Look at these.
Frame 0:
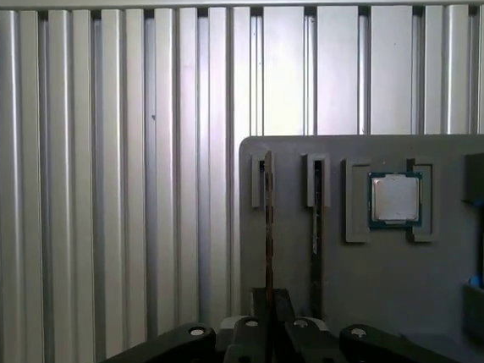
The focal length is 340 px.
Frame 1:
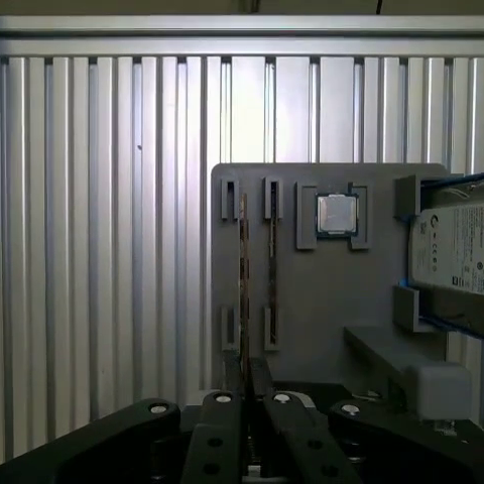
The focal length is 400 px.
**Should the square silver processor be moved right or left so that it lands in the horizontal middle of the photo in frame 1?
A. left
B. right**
A

